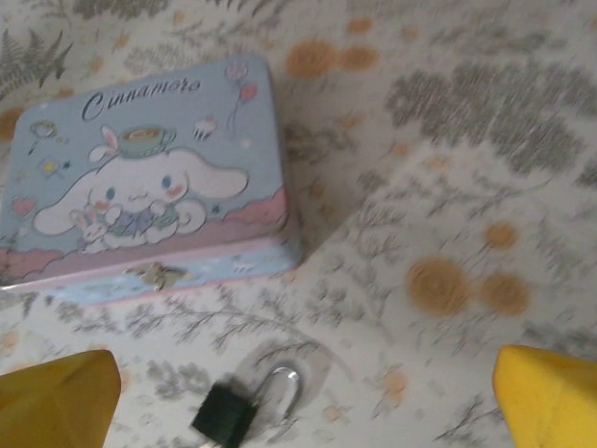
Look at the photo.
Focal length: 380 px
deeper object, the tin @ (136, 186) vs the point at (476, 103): point at (476, 103)
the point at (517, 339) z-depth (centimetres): 22.1
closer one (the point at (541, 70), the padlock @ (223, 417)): padlock @ (223, 417)
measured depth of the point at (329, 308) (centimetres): 24.6
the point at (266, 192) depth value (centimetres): 19.9
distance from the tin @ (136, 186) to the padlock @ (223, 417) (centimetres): 14.4
